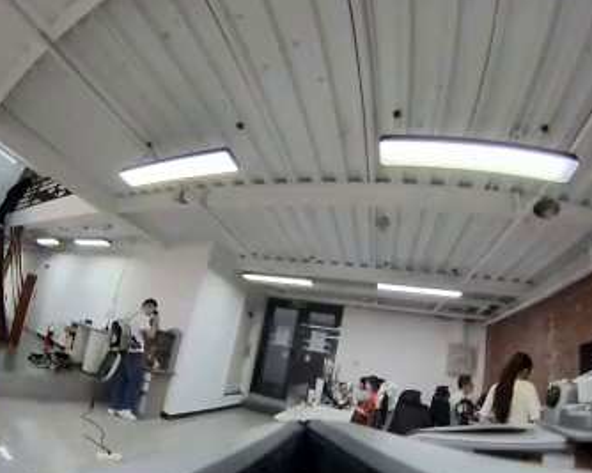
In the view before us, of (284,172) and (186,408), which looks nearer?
(284,172)

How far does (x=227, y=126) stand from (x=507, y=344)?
16.368 feet

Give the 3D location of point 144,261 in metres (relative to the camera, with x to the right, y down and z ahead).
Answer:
(-2.632, 0.352, 4.296)

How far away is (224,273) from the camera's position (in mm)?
4394

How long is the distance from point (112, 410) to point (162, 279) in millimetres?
2126

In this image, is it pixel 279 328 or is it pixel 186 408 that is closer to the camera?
pixel 186 408

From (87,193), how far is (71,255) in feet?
9.266

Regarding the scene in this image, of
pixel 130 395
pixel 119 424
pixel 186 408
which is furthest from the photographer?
pixel 186 408

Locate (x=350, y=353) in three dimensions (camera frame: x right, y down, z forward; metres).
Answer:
(0.964, 2.027, 4.316)

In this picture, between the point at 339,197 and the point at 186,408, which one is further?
the point at 186,408

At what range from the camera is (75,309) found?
4.068m

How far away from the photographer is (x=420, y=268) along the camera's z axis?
3.731 meters

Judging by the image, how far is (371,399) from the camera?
117.59 inches

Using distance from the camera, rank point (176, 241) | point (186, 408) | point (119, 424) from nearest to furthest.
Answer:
point (119, 424) → point (186, 408) → point (176, 241)

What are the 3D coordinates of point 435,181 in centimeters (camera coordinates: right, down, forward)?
(118.7, -50.7, 220.1)

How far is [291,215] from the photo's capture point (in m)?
3.215

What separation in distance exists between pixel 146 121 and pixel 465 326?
554.5cm

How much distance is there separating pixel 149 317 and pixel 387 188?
325.6cm

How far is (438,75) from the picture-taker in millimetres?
1413

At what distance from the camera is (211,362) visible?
12.863 ft

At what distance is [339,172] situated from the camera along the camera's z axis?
7.819 ft

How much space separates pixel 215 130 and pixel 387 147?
55.01 inches

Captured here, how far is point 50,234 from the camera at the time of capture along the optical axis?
4.438m
